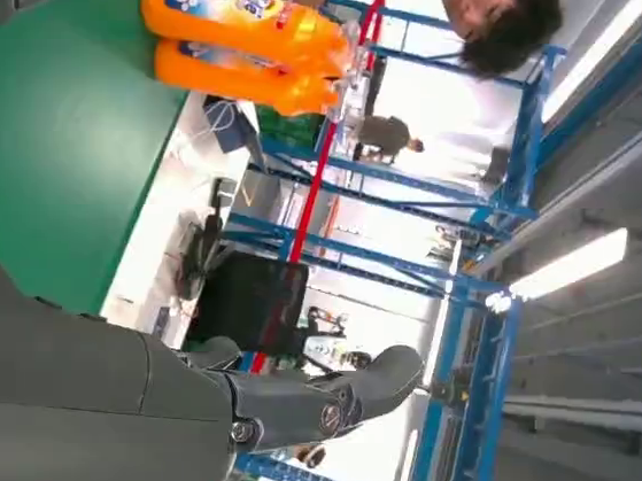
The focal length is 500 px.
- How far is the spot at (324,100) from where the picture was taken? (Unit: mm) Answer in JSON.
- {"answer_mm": 731}
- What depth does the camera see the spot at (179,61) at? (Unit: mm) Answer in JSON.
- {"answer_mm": 723}
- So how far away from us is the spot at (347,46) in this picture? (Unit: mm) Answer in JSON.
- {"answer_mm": 666}
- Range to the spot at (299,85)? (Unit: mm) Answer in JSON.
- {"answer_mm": 699}
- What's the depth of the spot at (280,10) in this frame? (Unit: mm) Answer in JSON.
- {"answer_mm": 631}
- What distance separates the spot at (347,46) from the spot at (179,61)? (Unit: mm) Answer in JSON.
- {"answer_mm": 250}
